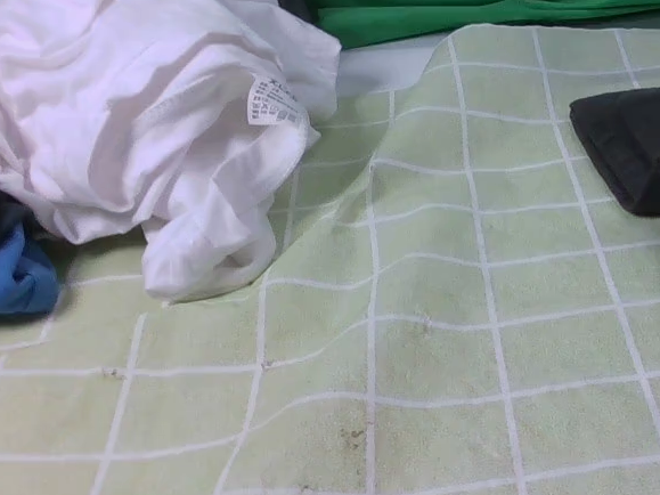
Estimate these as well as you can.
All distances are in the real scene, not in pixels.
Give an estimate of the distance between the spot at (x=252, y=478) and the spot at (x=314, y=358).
It's about 2.4 inches.
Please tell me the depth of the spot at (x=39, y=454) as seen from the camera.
The depth is 14.7 inches.
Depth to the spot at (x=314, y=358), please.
Roughly 15.0 inches.
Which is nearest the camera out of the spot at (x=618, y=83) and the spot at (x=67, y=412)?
The spot at (x=67, y=412) is closer to the camera.
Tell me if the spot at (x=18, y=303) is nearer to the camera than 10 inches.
No.
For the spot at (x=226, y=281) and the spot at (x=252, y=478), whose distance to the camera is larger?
The spot at (x=226, y=281) is further.
